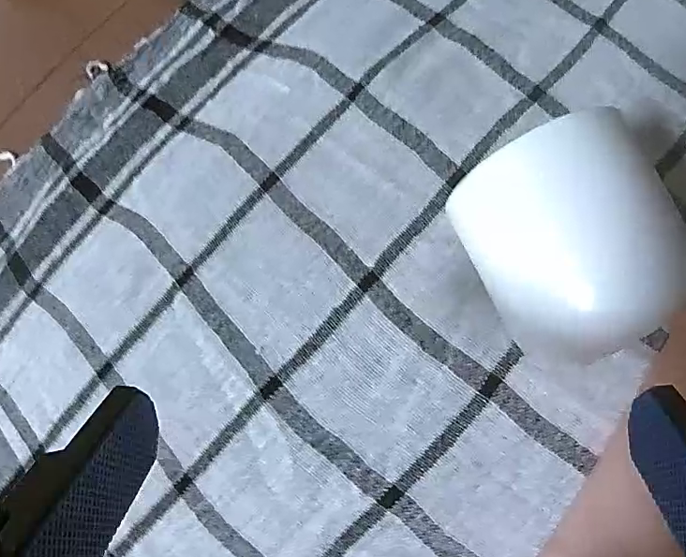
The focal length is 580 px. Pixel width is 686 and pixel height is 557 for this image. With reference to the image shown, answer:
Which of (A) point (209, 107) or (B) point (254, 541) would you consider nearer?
(B) point (254, 541)

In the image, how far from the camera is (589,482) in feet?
0.472

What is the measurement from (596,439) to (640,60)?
163 mm

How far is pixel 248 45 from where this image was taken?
25.9 cm

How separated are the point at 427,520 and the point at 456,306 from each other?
77mm

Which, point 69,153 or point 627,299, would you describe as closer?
point 627,299

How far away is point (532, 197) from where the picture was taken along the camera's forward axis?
14.7cm

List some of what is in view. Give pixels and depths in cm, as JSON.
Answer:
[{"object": "checked grey-and-white cloth", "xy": [306, 248], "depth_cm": 22.3}, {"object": "wooden table", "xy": [25, 61], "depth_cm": 30.9}, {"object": "white cup", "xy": [574, 234], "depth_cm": 14.3}]

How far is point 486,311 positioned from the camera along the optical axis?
20.1 centimetres

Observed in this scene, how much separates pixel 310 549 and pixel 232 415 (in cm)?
5.7

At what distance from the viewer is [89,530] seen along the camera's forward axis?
8.2 centimetres

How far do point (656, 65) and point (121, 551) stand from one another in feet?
1.006

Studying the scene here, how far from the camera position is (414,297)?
0.208m

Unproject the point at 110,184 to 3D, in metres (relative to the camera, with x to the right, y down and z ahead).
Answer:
(-0.110, -0.042, 0.253)

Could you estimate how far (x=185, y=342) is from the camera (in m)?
0.222

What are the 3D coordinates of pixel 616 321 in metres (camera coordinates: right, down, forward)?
(0.073, 0.013, 0.142)

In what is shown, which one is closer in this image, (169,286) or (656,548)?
(656,548)

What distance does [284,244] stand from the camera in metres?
0.225
